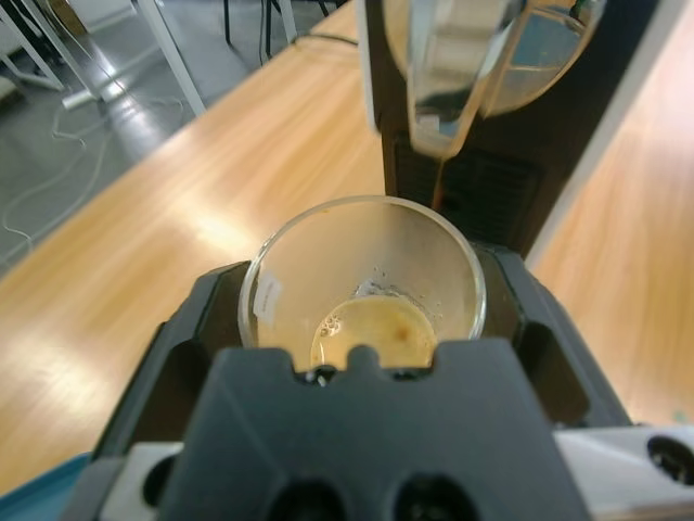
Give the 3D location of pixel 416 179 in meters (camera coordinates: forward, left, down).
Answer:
(0.170, -0.033, -0.054)

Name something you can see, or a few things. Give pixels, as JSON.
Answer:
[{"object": "glass cup", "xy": [363, 287]}]

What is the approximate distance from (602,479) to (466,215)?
0.146 m

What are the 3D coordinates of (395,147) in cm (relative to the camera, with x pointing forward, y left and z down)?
(16.0, -2.0, -6.7)

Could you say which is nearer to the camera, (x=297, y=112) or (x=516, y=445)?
(x=516, y=445)

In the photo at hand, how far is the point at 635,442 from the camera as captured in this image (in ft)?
0.157

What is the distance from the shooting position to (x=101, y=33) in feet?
8.422

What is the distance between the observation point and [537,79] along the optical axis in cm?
10.0

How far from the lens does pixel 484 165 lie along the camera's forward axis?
0.146 m

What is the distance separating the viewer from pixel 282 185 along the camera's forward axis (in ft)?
1.053

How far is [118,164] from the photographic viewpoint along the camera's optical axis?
5.484 ft

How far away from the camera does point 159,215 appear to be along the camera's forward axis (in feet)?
1.047

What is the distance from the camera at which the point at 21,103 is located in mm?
2237

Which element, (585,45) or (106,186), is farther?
(106,186)

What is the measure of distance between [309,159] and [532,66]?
0.880ft

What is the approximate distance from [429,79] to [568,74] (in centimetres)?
4.7

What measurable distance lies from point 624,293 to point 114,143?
7.577ft

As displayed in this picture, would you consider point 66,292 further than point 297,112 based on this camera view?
No
